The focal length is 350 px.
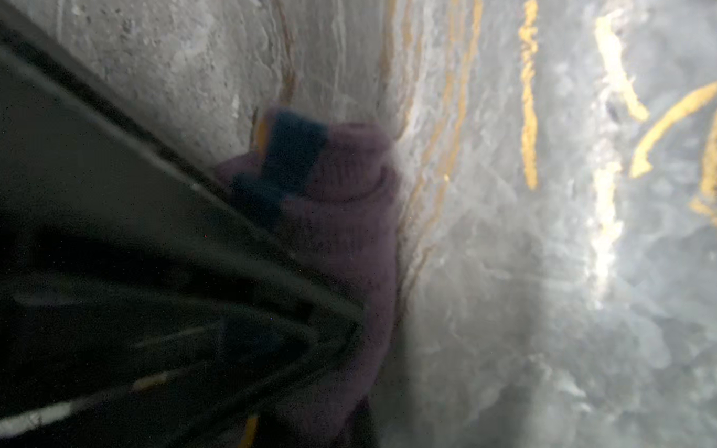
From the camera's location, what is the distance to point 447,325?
91 millimetres

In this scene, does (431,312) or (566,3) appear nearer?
(566,3)

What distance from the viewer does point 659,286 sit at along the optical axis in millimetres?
77

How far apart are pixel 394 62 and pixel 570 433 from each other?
90 mm

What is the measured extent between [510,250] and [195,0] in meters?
0.091

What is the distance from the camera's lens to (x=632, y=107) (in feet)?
0.222

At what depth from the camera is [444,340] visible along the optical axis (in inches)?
3.63

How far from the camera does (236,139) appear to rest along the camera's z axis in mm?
88

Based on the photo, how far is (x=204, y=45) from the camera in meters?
0.082

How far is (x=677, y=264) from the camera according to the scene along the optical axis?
0.246 ft

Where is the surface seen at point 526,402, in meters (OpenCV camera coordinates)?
(0.039, 0.039, 0.092)

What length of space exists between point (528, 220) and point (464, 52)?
3.5 cm

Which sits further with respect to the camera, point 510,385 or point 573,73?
point 510,385

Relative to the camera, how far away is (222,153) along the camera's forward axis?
0.090m

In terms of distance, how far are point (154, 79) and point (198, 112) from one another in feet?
0.051

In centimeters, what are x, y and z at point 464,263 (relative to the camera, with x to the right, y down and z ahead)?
(2.4, 0.8, 8.5)

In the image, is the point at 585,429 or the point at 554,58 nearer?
the point at 554,58

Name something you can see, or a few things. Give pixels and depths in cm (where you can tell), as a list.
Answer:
- grey marbled desk (534, 306): 8.4 cm
- bunched purple sock (343, 225)
